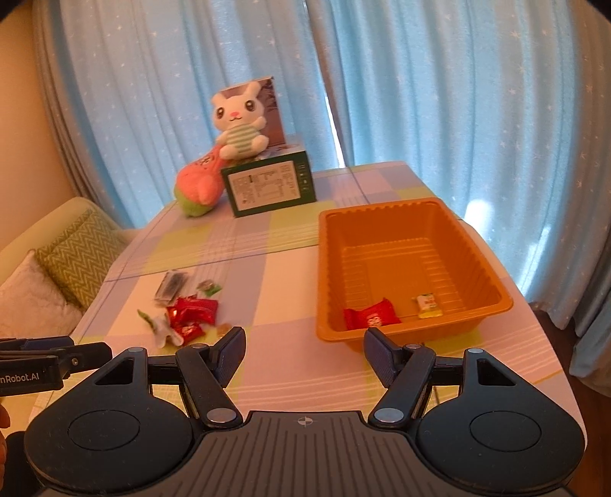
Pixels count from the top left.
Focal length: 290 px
Prompt: What's the range from the camera to the green box (cm)? Tell me briefly.
Response: About 62.8 cm.

Prompt: how far away is the plush rabbit located at (238, 116) from the orange tray located at (401, 250)
(Unit: cm) Tell me briefly.
Response: About 45.4 cm apart.

Prompt: how wide is the green box, more than 6 cm? Reply YES or NO.
Response: YES

Prompt: closer one? the orange tray / the plush rabbit located at (238, 116)
Tell me briefly.
Response: The orange tray is nearer.

